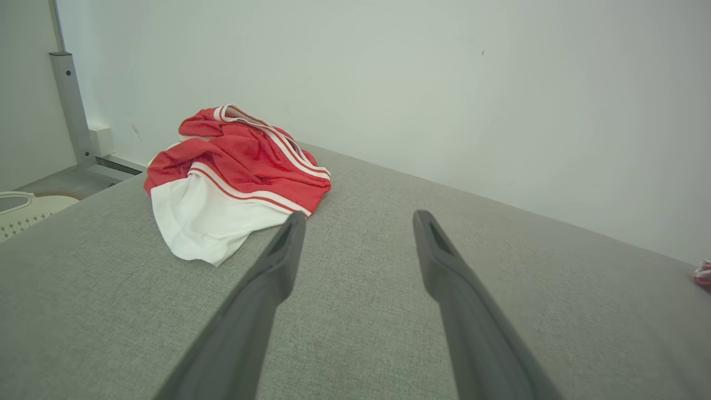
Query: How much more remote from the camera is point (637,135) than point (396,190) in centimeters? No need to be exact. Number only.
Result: 14
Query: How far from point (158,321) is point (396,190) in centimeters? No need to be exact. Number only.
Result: 33
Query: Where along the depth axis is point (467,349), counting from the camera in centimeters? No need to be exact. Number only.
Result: 6
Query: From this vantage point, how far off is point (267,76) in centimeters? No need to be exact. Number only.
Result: 66
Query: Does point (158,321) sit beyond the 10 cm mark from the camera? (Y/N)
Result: Y
